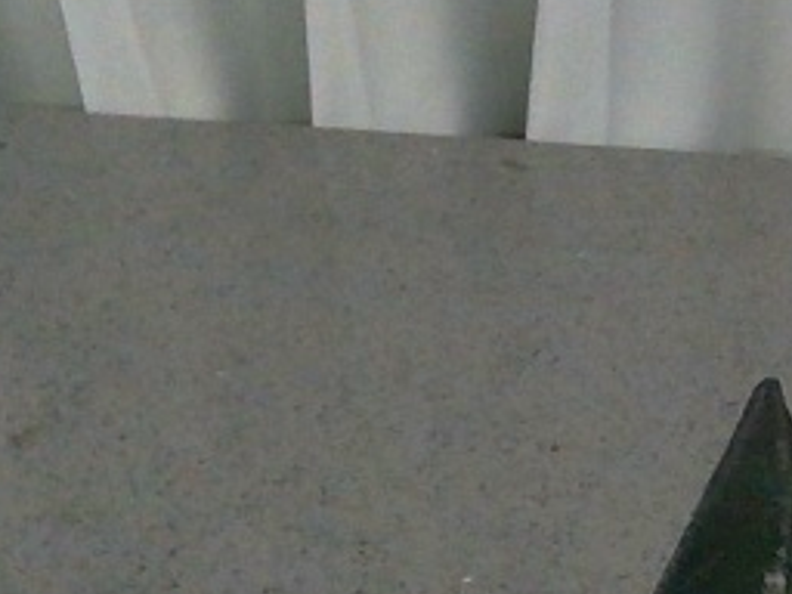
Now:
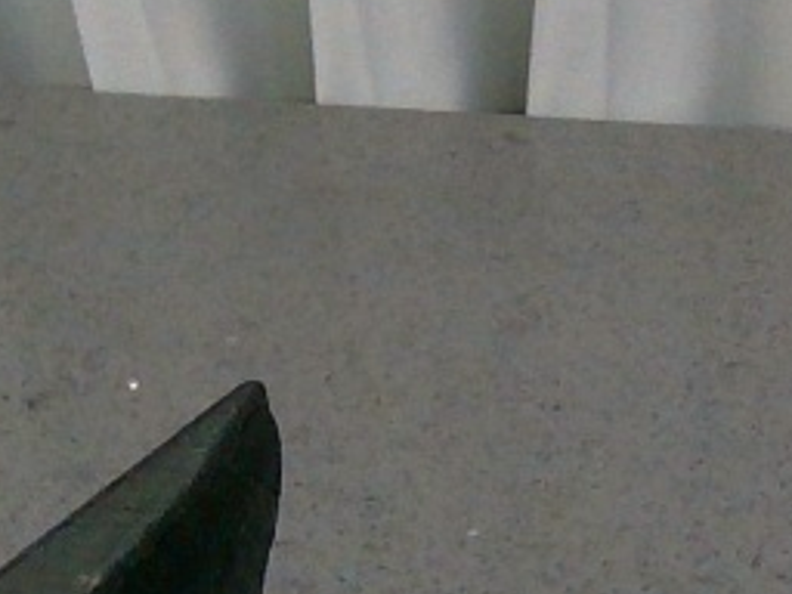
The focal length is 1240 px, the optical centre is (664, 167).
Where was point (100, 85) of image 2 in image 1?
[92, 106]
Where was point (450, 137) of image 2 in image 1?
[448, 162]
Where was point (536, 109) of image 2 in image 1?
[536, 134]
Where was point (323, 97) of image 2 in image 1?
[319, 120]
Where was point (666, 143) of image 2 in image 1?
[668, 170]
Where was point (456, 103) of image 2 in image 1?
[454, 127]
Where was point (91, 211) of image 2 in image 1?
[81, 238]
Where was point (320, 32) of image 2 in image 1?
[316, 54]
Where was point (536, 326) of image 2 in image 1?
[534, 361]
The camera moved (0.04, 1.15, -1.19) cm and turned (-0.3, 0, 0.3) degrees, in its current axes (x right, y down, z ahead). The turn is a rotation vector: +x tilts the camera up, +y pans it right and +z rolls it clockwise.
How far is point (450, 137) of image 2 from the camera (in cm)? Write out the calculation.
Same point in image 1: (448, 162)
Lens distortion: small
Without the rotation = (448, 162) rotated by (0.3, 0, -0.3) degrees = (448, 157)
Shift in y = 157 - 137 = 20 px
Pixels from centre = 157 - 167 = -10 px
Depth = (focal length · move down - pixels from centre · move ahead) / shift = (1240 · 1.15 - (-10) · (-1.19)) / 20 = (1426 - 11.9) / 20 = 1414.1 / 20 = 70.7 cm
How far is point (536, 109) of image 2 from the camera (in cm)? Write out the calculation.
Same point in image 1: (536, 134)
Lens distortion: small
Without the rotation = (536, 134) rotated by (0.3, 0, -0.3) degrees = (536, 128)
Shift in y = 128 - 109 = 19 px
Pixels from centre = 128 - 167 = -39 px
Depth = (focal length · move down - pixels from centre · move ahead) / shift = (1240 · 1.15 - (-39) · (-1.19)) / 19 = (1426 - 46.41) / 19 = 1379.59 / 19 = 72.6 cm
